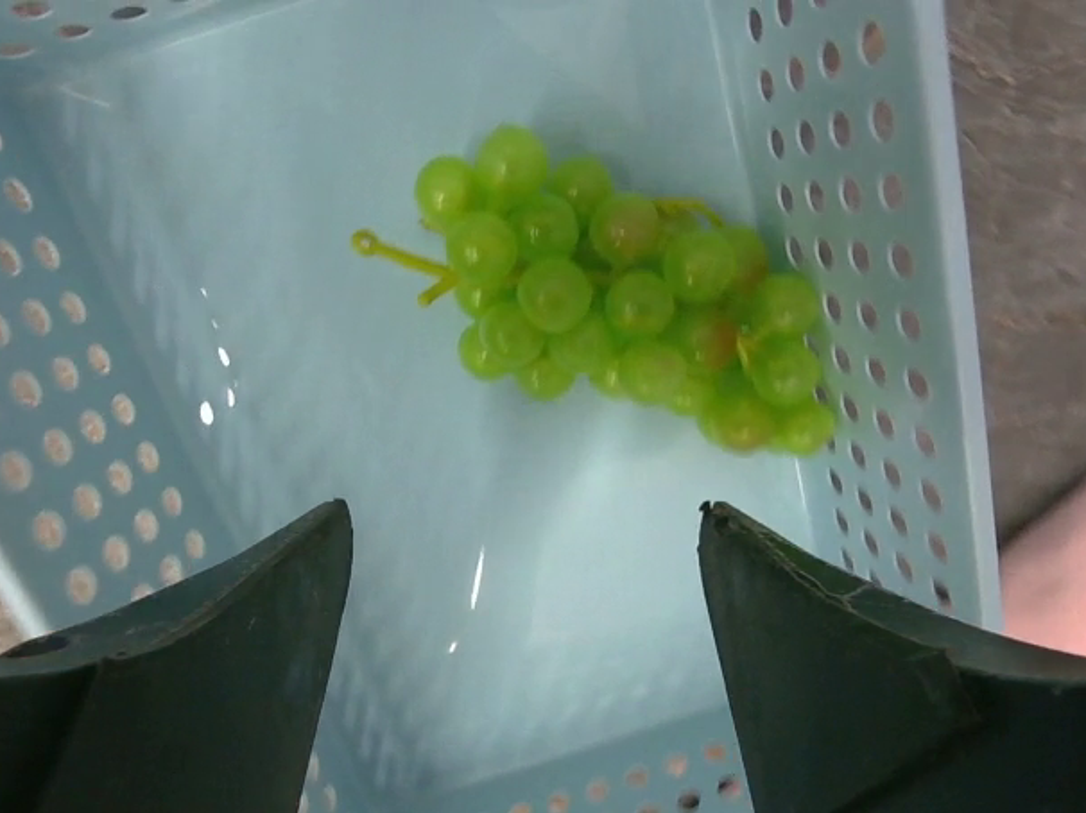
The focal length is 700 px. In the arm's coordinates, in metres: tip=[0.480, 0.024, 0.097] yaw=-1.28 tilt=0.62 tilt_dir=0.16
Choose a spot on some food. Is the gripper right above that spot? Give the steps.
Food: pixel (577, 276)
Going straight down, the gripper lands at: (502, 417)
Error right in the picture ~ 0.017 m
Error up in the picture ~ 0.047 m
Picture right, in the arm's axes = (cos(yaw), sin(yaw)) = (cos(-1.28), sin(-1.28)) = (0.287, -0.958)
Picture up, in the arm's axes = (-sin(yaw), cos(yaw)) = (0.958, 0.287)
Move = error right * picture right + error up * picture up = 0.017 * (0.287, -0.958) + 0.047 * (0.958, 0.287) = (0.050, -0.003) m
Goal = tip + move = (0.480, 0.024) + (0.050, -0.003) = (0.530, 0.021) m
Length of the move = sqrt(0.050**2 + (-0.003)**2) = 0.050 m
Lined up (within 0.02 m)? 0.050 >= 0.02, so no
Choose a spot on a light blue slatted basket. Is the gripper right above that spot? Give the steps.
Light blue slatted basket: pixel (187, 367)
Going straight down, the gripper lands at: (502, 417)
Error right in the picture ~ -0.097 m
Error up in the picture ~ 0.018 m
Picture right, in the arm's axes = (cos(yaw), sin(yaw)) = (cos(-1.28), sin(-1.28)) = (0.287, -0.958)
Picture up, in the arm's axes = (-sin(yaw), cos(yaw)) = (0.958, 0.287)
Move = error right * picture right + error up * picture up = -0.097 * (0.287, -0.958) + 0.018 * (0.958, 0.287) = (-0.011, 0.098) m
Goal = tip + move = (0.480, 0.024) + (-0.011, 0.098) = (0.469, 0.122) m
Length of the move = sqrt((-0.011)**2 + 0.098**2) = 0.099 m
Lined up (within 0.02 m)? 0.099 >= 0.02, so no
